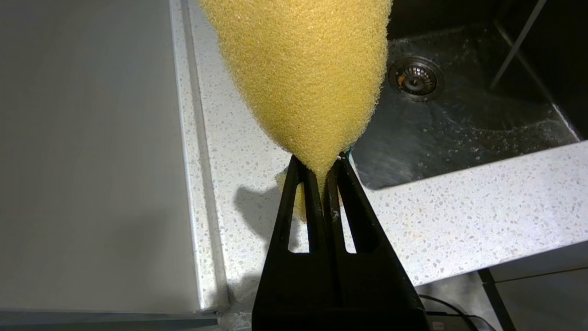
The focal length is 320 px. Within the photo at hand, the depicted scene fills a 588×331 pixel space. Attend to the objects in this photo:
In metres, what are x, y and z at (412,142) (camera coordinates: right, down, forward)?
(0.225, -0.044, 0.613)

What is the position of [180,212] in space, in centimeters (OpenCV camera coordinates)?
(-10.0, 4.1, 28.2)

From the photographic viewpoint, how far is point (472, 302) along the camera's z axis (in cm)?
109.4

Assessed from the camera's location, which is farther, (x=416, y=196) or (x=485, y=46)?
(x=485, y=46)

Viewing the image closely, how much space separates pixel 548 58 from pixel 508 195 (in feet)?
1.50

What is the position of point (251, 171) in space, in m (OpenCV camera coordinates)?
(-0.046, 0.007, 0.351)

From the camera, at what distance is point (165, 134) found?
11.55 inches

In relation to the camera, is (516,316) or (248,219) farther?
(516,316)

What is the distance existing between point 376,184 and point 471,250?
0.861ft

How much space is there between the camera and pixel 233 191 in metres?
0.34

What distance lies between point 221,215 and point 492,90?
622mm

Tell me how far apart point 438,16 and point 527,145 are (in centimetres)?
32.7

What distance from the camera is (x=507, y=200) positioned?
1.113 ft

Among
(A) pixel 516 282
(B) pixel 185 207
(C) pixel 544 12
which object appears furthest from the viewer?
(A) pixel 516 282

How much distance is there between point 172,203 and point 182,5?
25.6 centimetres

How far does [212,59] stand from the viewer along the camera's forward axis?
0.41m

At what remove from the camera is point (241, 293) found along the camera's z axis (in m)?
0.29

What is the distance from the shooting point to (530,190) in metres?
0.34

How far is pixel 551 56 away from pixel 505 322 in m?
0.83

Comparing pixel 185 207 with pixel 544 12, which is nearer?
pixel 185 207

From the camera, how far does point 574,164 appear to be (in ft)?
1.16

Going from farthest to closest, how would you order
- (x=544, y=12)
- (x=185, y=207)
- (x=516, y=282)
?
(x=516, y=282) → (x=544, y=12) → (x=185, y=207)

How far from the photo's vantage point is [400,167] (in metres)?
0.59
